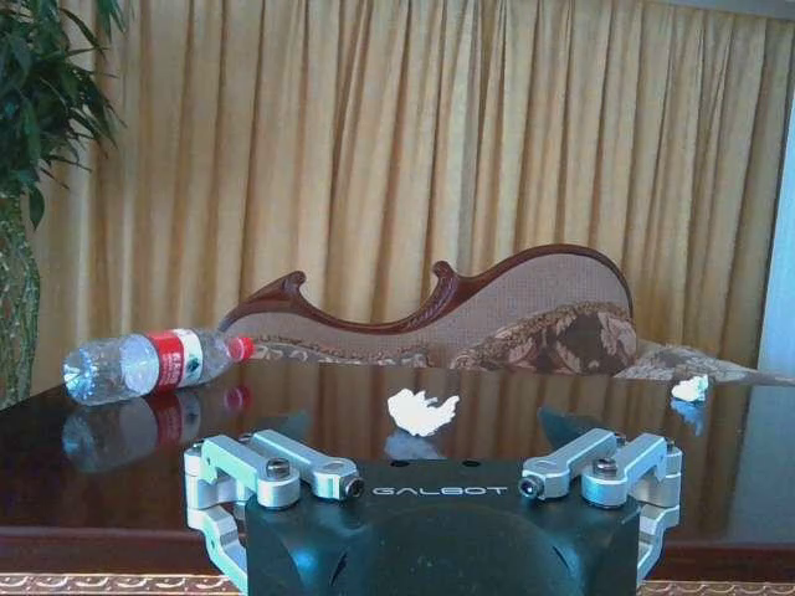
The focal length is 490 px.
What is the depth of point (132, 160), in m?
2.24
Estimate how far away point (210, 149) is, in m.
2.27
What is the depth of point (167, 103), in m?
2.23
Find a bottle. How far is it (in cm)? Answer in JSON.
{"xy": [117, 369], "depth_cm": 45.9}
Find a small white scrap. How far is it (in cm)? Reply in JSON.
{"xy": [415, 412], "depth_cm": 45.3}
